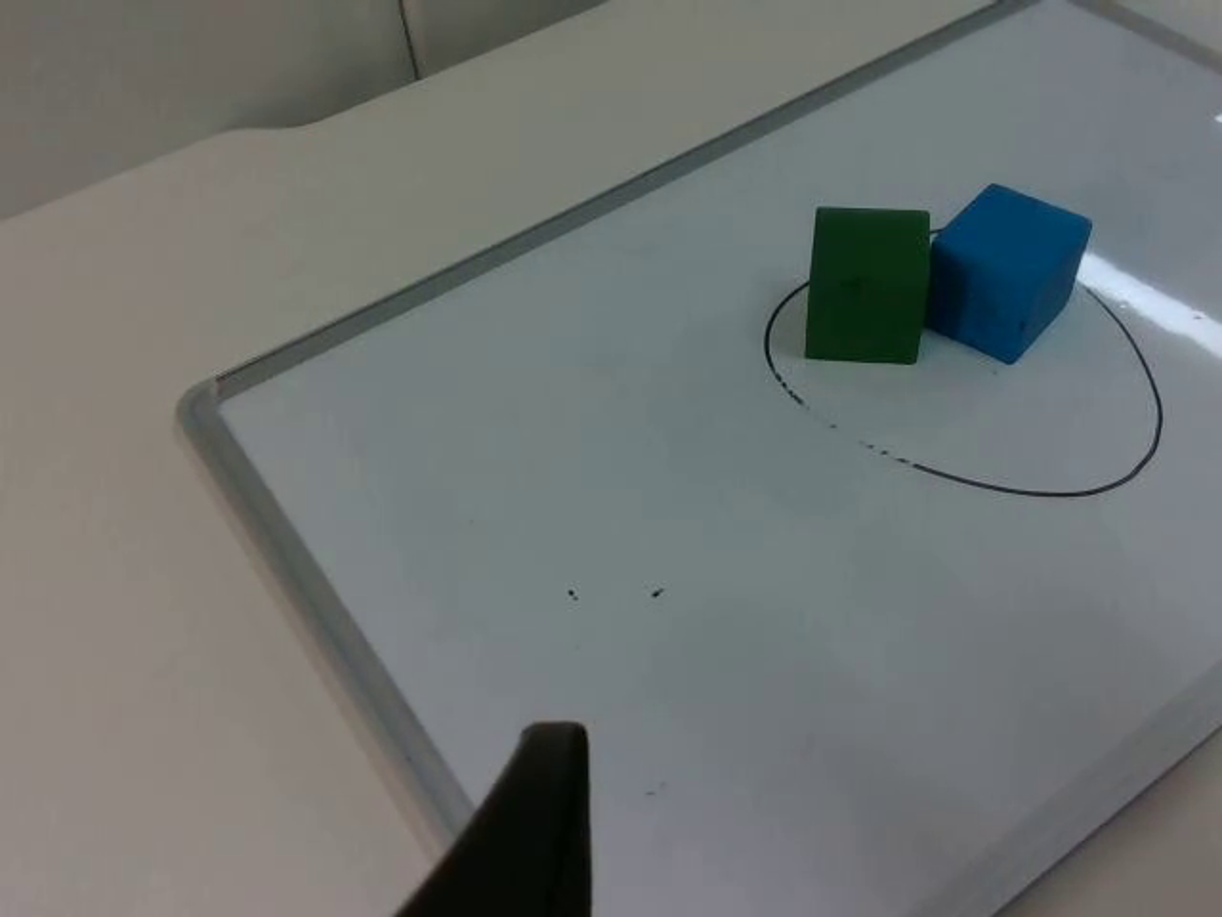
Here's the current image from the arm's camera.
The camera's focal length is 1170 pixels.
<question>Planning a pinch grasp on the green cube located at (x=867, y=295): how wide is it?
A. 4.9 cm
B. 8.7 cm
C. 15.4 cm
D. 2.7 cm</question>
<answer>A</answer>
